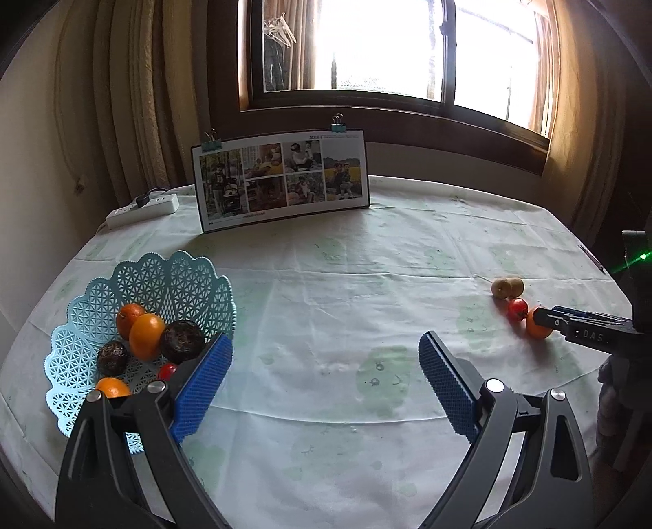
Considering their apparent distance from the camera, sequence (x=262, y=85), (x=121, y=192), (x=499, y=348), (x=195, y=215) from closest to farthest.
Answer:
(x=499, y=348) → (x=195, y=215) → (x=121, y=192) → (x=262, y=85)

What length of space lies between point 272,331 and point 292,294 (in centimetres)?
5.2

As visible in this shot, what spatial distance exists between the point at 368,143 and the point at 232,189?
0.534 m

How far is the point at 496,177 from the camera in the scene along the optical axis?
72.4 centimetres

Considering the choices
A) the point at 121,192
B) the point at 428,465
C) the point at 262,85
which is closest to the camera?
the point at 428,465

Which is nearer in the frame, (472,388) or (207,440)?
(472,388)

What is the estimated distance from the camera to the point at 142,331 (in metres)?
0.175

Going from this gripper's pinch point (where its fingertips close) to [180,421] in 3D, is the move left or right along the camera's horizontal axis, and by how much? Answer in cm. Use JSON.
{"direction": "left", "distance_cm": 4.5}

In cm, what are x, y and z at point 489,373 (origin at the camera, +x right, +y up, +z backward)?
(15.6, -10.1, -18.2)

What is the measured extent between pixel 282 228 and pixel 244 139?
0.524 ft

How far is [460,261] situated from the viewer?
318 millimetres

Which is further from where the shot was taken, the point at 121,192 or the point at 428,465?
the point at 121,192

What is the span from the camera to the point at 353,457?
0.138 meters

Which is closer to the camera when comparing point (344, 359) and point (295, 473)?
point (295, 473)

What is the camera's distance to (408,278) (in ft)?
0.955

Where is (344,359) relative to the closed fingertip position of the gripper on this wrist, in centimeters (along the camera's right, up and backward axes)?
(1.8, -4.6, -7.6)

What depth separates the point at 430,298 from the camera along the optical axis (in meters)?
0.264

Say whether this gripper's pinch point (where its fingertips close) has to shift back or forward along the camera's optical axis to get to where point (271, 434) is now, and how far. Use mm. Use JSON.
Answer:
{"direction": "forward", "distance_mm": 21}

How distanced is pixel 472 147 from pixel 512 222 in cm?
42.7

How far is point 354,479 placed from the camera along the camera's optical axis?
0.125 metres

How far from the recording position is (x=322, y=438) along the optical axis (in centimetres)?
15.1

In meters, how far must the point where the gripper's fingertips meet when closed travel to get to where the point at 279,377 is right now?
0.092

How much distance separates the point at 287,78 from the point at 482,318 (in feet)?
3.224

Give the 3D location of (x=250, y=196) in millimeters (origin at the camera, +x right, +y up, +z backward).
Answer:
(-117, 113, -380)

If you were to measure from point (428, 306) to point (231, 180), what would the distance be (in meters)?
0.335

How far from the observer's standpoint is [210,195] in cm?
36.0

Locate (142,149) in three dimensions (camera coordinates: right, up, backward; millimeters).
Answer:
(-577, 374, -578)
